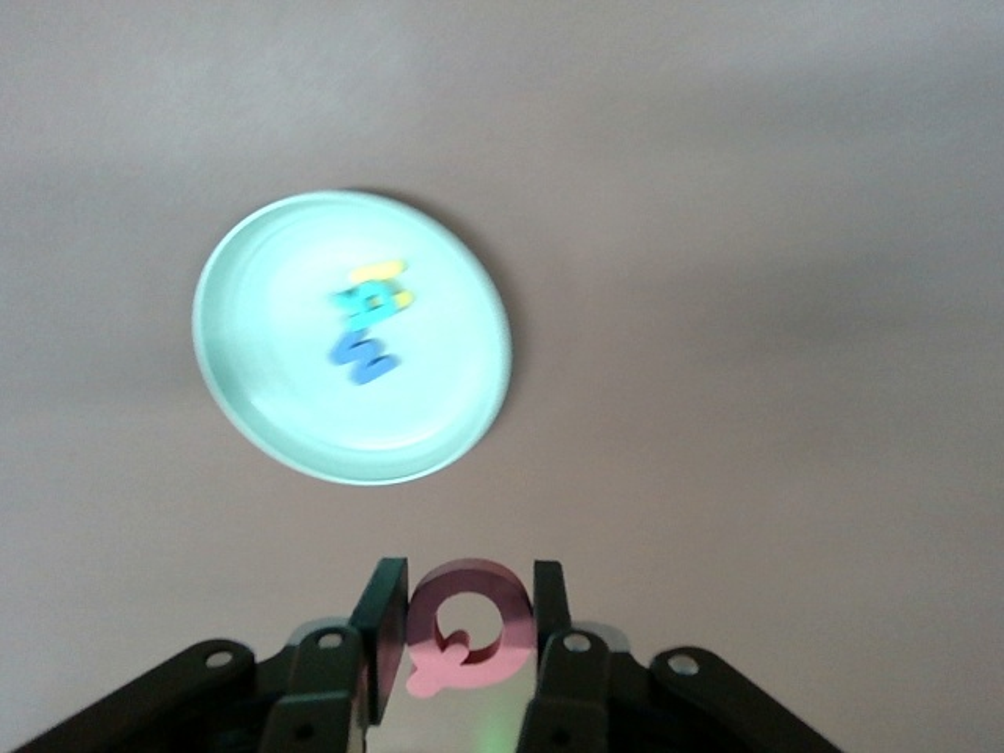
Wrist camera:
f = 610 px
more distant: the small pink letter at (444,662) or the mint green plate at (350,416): the mint green plate
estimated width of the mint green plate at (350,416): 200 mm
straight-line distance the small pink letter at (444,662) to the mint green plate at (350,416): 297 mm
